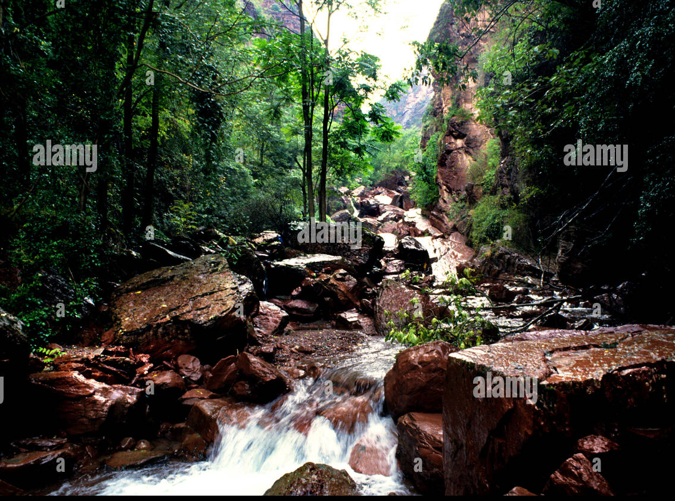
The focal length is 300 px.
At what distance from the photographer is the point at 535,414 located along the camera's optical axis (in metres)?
1.82

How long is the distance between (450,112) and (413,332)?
21.7 metres

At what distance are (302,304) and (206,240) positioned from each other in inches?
178

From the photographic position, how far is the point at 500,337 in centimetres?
465

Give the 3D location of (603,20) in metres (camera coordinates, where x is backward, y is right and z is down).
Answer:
(-6.34, 5.34, -4.61)

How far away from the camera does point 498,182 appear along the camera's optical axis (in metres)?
15.7

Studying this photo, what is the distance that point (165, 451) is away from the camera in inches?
149

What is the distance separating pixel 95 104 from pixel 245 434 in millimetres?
7023

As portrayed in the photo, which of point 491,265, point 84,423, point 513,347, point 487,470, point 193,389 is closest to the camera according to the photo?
point 487,470

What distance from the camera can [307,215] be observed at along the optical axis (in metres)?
18.0

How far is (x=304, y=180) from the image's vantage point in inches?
702

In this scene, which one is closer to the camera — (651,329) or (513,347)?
(513,347)

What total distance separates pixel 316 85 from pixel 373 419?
45.0ft

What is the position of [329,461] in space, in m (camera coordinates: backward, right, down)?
(-3.82, -0.11, 2.78)

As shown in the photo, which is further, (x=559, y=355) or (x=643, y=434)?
(x=559, y=355)

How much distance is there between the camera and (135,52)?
329 inches

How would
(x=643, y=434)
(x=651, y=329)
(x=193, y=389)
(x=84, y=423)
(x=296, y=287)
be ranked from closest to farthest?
(x=643, y=434)
(x=651, y=329)
(x=84, y=423)
(x=193, y=389)
(x=296, y=287)

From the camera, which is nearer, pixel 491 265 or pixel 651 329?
pixel 651 329

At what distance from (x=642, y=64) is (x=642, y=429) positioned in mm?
5423

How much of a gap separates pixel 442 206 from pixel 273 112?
44.8ft

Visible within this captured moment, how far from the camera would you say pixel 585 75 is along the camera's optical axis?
6.27 metres

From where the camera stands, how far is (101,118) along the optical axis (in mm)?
6239

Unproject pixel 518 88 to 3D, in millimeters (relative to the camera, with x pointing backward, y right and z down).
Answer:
(-9060, 5270, -4699)
